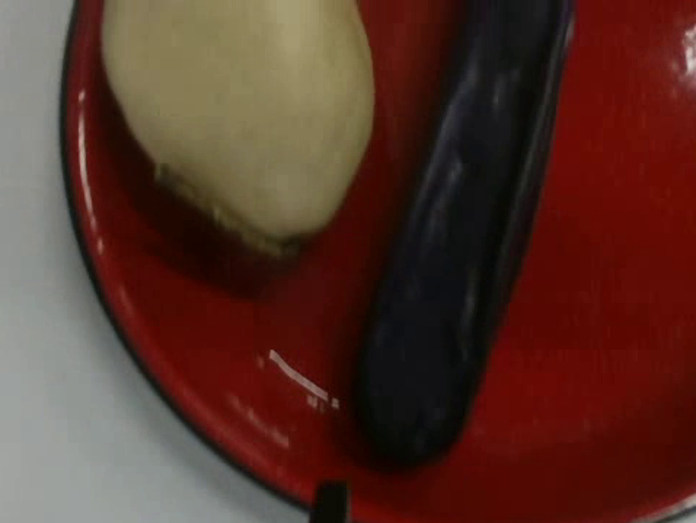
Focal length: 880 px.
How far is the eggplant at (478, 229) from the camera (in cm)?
24.4
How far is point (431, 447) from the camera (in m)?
0.25
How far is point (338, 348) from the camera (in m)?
0.28
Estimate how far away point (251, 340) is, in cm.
27.4
